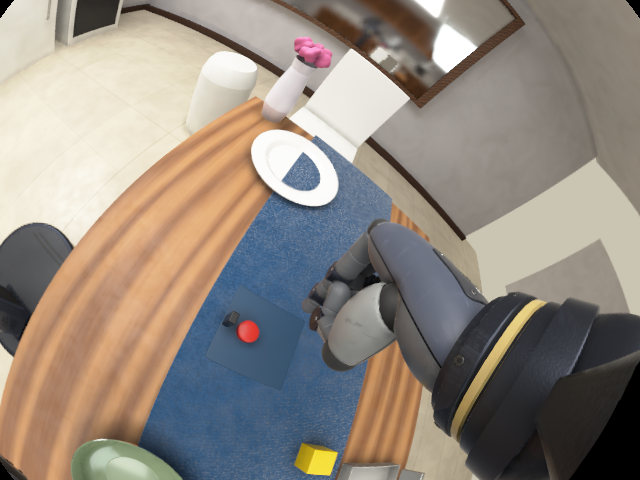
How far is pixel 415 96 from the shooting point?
2.083 metres

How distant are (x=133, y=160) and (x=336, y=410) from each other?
4.936 feet

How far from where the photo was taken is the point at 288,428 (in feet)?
1.011

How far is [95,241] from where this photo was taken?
259mm

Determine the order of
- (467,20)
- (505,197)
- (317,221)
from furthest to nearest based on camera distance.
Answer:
(505,197), (467,20), (317,221)

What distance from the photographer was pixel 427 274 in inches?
3.38

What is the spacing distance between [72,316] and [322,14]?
9.444ft

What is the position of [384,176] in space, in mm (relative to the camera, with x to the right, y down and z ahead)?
(743, -731, 2566)

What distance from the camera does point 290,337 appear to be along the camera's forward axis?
392mm

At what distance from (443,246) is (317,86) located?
255.6cm

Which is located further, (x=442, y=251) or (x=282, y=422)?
(x=442, y=251)

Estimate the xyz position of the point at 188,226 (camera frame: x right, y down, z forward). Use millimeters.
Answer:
(-236, -24, 376)

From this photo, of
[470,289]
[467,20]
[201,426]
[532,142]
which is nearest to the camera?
[470,289]

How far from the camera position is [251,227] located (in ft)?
1.464

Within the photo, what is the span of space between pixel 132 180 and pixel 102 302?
109.4 centimetres

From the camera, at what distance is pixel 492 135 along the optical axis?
2122mm

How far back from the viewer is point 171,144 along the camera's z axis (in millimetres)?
1194

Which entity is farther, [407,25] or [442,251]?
[442,251]

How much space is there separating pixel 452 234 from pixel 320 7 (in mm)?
3458

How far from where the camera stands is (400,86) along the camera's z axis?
2.025m

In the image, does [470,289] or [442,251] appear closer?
[470,289]

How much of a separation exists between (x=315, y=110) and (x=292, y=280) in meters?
1.218

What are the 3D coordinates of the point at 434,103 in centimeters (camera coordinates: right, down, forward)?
(131.0, -156.2, 214.6)
